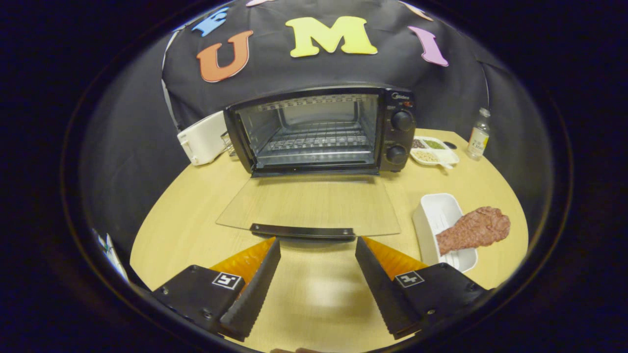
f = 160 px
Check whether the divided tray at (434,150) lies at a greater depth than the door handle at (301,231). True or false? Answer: True.
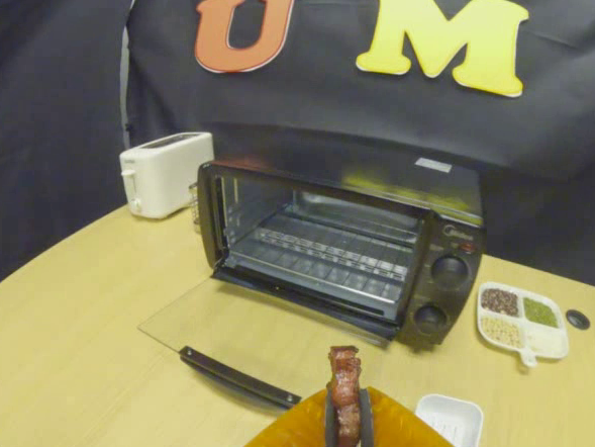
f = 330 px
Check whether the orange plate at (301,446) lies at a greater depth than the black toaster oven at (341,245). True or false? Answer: False.
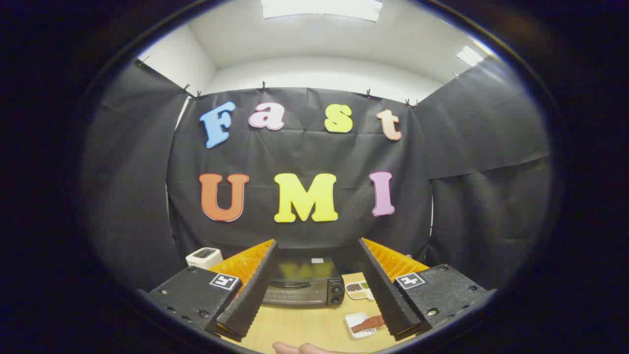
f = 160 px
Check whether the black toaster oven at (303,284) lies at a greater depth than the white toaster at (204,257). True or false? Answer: False.
